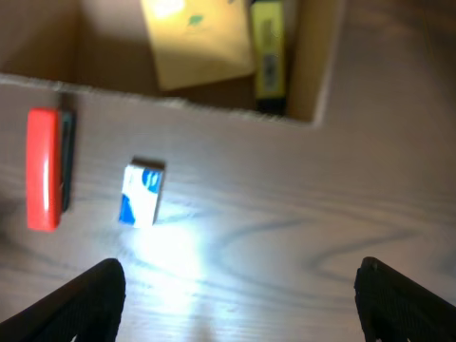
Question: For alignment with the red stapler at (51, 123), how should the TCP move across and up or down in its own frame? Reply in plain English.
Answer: 140 mm left and 8 mm up.

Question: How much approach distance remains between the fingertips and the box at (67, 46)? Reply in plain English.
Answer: Around 189 mm to go.

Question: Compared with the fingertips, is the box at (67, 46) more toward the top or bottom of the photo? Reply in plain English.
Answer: The box at (67, 46) is closer to the top edge than the fingertips.

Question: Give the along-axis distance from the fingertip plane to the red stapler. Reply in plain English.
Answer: The red stapler is 150 mm ahead.

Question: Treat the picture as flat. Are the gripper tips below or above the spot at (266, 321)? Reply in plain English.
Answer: In the picture, the gripper tips are above the spot at (266, 321).

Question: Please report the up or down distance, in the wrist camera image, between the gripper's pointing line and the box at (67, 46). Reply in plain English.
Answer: Offset is 60 mm up.

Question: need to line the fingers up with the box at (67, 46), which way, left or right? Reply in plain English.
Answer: Pretty sure it's left.

